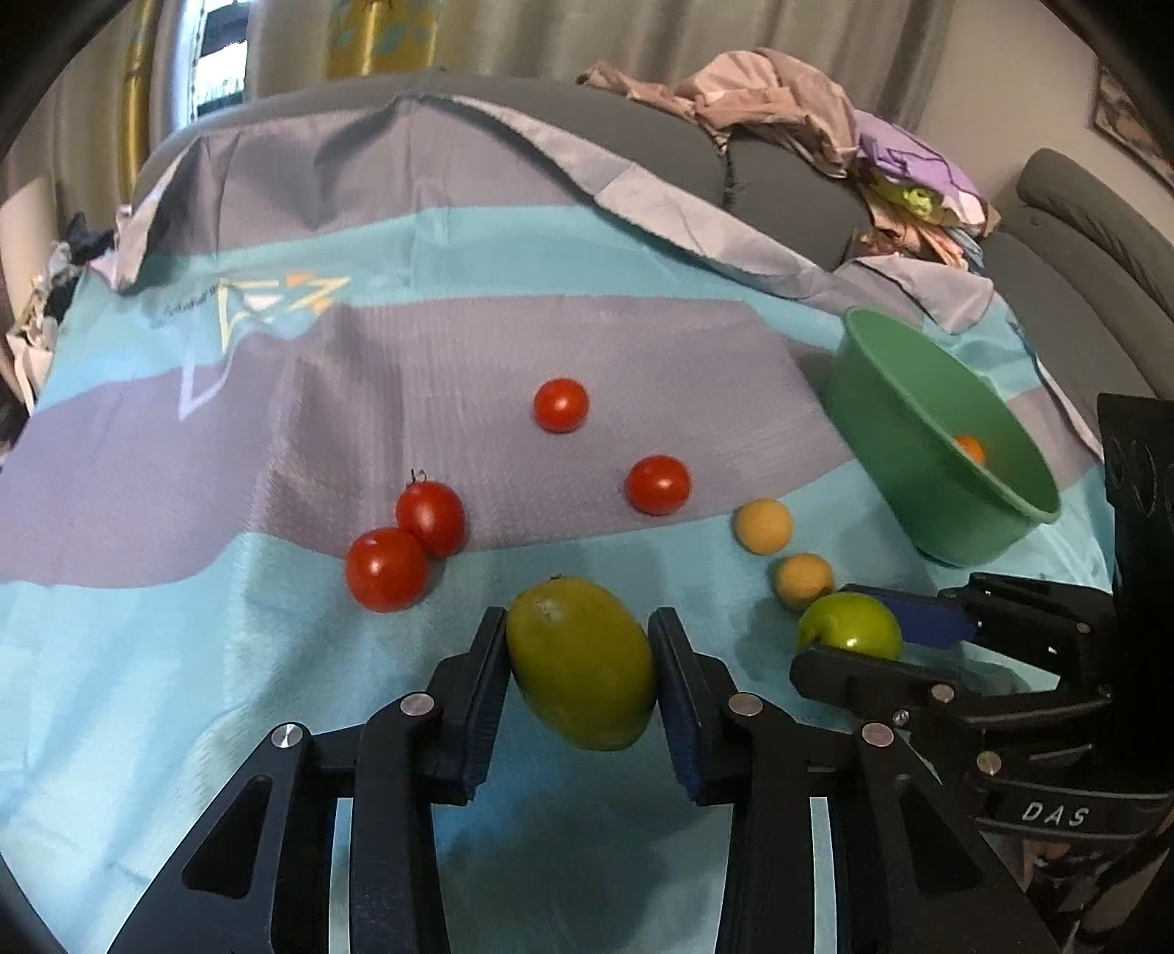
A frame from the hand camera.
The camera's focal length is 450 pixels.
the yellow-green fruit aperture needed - 33 millimetres
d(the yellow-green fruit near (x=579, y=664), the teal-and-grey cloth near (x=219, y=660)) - 116 millimetres
